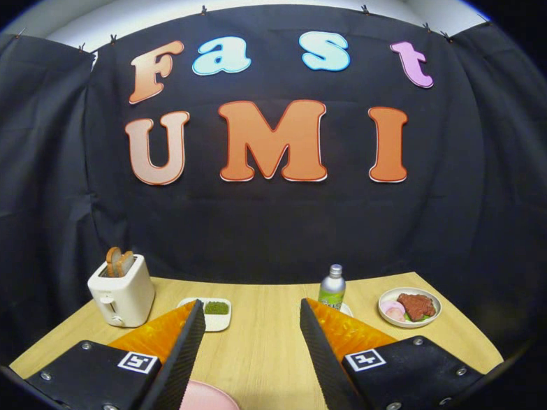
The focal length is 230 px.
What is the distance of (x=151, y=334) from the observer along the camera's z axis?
0.278 feet

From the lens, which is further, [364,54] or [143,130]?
[143,130]

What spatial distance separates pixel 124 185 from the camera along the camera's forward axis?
2.599 ft

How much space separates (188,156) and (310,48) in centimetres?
61.8

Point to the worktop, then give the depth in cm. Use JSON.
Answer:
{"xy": [267, 354], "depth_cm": 38.3}

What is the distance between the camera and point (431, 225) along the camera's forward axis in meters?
0.724

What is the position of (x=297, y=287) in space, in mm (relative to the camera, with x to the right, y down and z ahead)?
(82, 299, 682)

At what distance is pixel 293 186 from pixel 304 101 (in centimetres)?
31.7

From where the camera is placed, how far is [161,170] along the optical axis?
754 mm

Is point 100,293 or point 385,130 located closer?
point 100,293

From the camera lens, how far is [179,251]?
825 mm

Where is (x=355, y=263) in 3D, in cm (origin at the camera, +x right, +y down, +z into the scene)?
(30.3, 24.1, 77.1)

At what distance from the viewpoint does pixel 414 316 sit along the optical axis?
0.428m

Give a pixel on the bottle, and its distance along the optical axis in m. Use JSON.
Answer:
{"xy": [332, 286], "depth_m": 0.446}

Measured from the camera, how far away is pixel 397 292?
0.556m

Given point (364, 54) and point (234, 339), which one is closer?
point (234, 339)

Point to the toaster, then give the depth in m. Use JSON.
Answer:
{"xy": [121, 293], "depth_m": 0.398}

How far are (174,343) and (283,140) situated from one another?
2.261 feet

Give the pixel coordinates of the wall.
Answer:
[23, 172]

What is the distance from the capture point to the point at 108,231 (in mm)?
818

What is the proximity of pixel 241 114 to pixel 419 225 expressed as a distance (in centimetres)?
77.8
